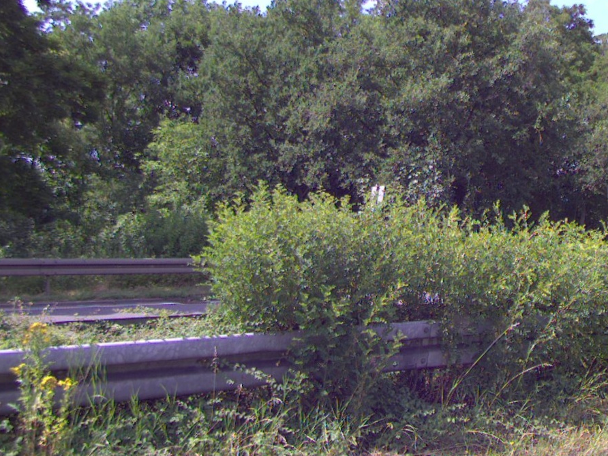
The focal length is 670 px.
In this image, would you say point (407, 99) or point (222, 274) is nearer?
point (222, 274)

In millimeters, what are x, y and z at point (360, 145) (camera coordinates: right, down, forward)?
(1956, -2691, 22687)

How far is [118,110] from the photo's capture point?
41544 millimetres

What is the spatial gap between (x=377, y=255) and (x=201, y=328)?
114cm

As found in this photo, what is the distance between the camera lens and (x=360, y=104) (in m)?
23.1

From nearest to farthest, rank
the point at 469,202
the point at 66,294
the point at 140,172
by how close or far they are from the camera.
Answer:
1. the point at 66,294
2. the point at 469,202
3. the point at 140,172

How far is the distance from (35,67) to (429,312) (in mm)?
12450

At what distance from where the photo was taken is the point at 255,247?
3.91 metres

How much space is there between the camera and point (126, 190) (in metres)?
34.3

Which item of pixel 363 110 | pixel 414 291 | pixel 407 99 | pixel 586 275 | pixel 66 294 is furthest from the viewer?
pixel 363 110

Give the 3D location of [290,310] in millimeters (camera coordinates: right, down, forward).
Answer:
(-72, 435, 3710)

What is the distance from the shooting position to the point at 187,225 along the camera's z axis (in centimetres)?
1753

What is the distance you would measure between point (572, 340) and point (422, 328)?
46.8 inches

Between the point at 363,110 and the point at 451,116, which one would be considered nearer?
the point at 451,116

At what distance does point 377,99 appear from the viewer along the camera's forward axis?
23.4 m

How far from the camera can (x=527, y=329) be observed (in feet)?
14.6

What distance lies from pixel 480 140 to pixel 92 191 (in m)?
23.4

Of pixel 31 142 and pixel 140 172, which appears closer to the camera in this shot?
pixel 31 142

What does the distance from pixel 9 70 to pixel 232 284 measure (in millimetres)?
12188

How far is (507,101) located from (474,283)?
730 inches

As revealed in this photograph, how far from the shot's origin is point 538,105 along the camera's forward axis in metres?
21.2

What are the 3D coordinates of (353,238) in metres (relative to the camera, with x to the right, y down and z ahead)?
(0.31, 0.06, 4.20)

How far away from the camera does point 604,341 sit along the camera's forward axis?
4.53 meters
